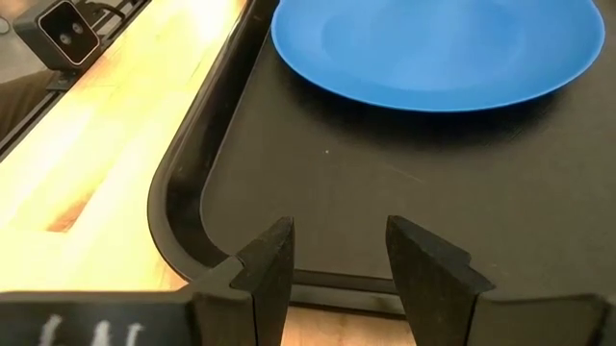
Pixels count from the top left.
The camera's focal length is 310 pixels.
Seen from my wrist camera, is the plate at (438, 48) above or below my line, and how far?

up: 6.3cm

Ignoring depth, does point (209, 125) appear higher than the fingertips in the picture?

yes

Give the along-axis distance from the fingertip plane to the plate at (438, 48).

16.4cm

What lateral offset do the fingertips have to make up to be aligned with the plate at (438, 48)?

right: 8.9cm

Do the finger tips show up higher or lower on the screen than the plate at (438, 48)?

lower

